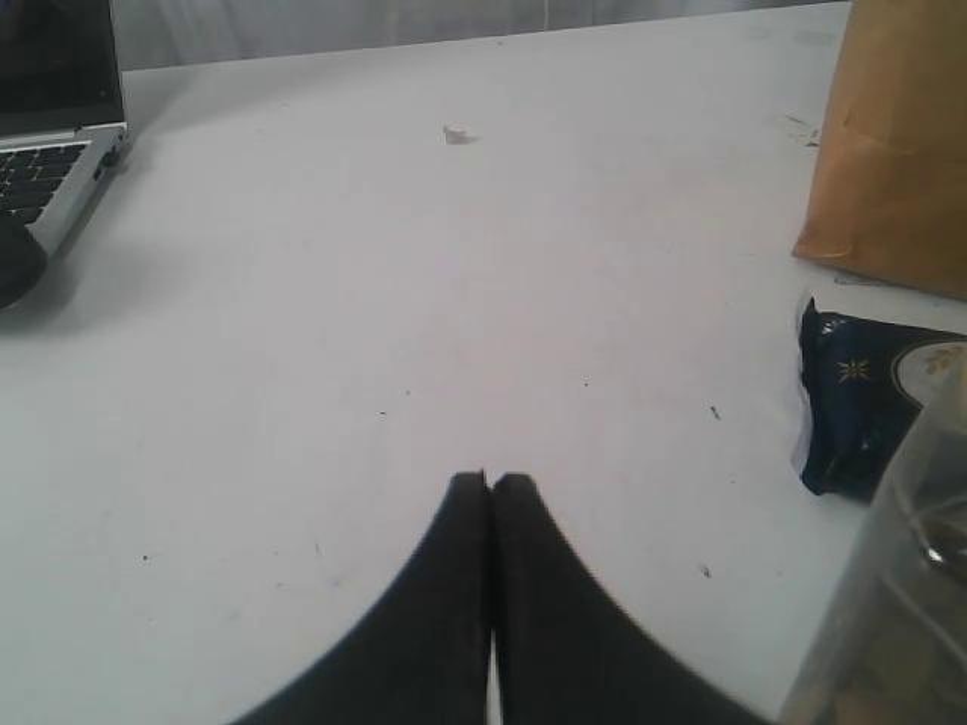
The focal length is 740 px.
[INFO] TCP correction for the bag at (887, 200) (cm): 17.9 to the right, then 0.8 up
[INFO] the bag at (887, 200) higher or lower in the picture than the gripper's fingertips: higher
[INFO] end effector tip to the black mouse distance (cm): 37.2
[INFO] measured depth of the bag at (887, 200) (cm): 33.5
